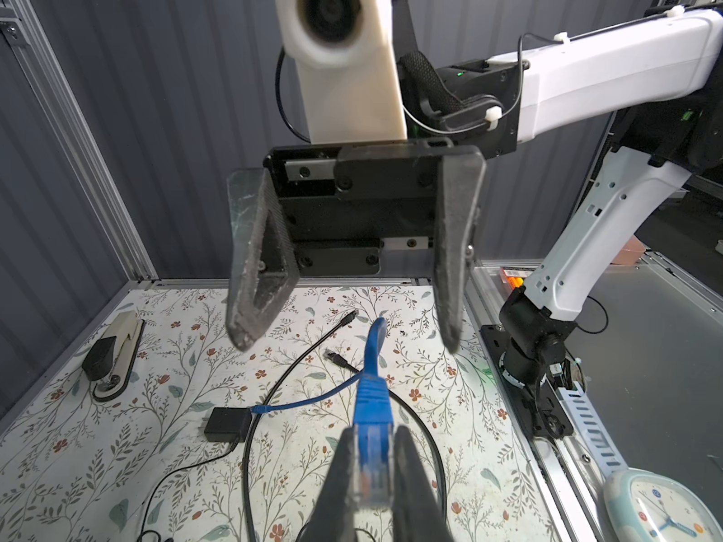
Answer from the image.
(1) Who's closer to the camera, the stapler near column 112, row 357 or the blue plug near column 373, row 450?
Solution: the blue plug
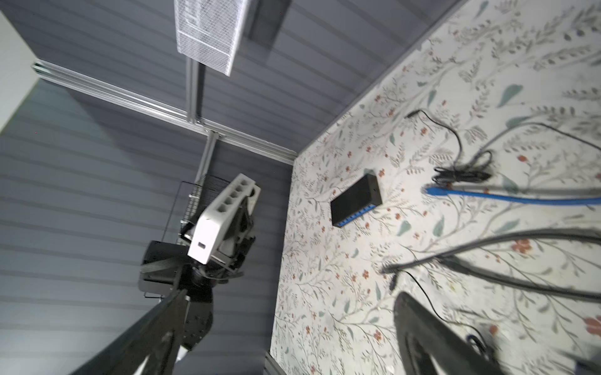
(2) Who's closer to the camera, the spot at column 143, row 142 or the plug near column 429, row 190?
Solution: the plug near column 429, row 190
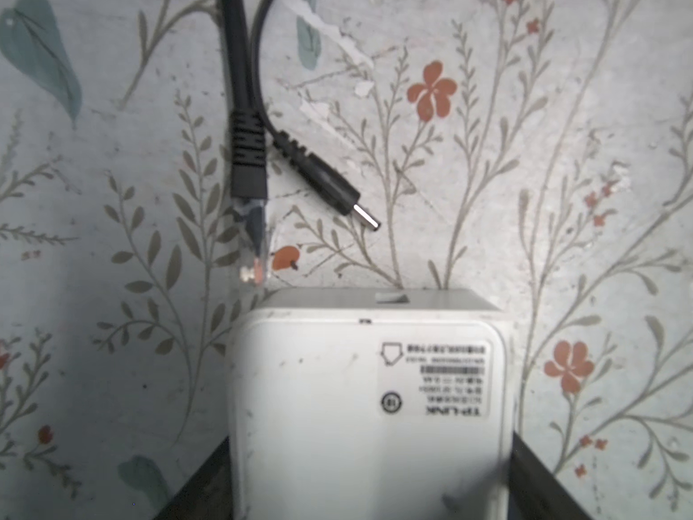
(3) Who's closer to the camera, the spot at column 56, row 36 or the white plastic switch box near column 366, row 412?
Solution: the white plastic switch box near column 366, row 412
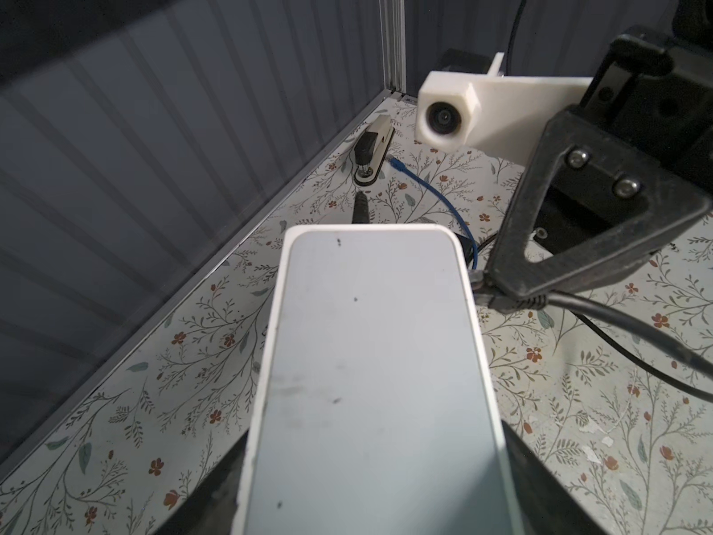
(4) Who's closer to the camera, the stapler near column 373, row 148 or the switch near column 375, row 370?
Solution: the switch
